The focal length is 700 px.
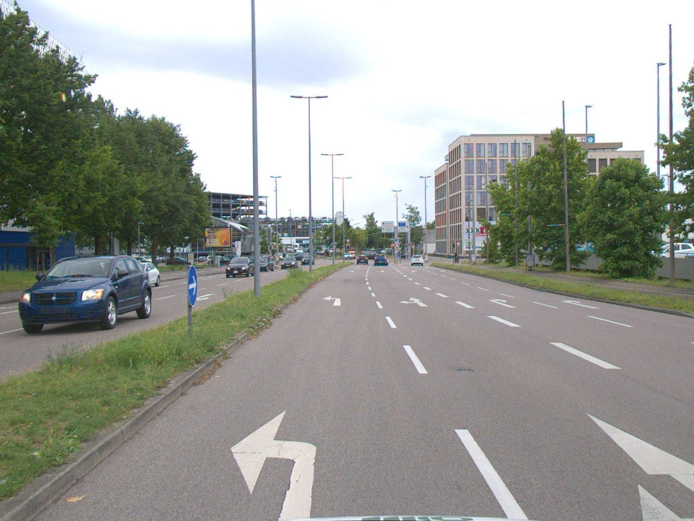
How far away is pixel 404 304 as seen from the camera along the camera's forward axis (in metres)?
22.8

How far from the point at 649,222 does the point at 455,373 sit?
105 feet

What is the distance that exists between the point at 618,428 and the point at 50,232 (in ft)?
158

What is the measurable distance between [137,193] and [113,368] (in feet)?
188

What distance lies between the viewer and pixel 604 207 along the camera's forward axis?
39.4 meters

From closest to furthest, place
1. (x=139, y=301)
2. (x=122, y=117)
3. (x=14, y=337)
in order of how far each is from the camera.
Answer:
1. (x=14, y=337)
2. (x=139, y=301)
3. (x=122, y=117)

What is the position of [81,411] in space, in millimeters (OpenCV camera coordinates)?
(-2309, 1252, 6230)

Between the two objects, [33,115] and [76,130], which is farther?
[76,130]

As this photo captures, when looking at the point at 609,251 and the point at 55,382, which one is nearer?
the point at 55,382

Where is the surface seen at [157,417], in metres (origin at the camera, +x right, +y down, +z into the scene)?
(-1.74, 1.37, 6.53)

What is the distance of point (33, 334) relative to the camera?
577 inches

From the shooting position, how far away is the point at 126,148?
70.6m

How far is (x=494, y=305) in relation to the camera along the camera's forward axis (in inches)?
879

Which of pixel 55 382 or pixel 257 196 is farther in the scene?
pixel 257 196

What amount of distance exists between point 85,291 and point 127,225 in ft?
206

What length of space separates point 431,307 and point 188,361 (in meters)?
13.4

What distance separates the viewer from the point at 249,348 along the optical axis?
454 inches

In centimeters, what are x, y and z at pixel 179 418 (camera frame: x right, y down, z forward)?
(-155, 140, 660)

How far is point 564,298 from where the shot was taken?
1066 inches

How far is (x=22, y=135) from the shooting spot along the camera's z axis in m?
36.8

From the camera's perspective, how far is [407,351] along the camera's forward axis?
1134 cm

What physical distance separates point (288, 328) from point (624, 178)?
98.7 ft

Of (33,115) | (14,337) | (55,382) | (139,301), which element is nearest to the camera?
(55,382)
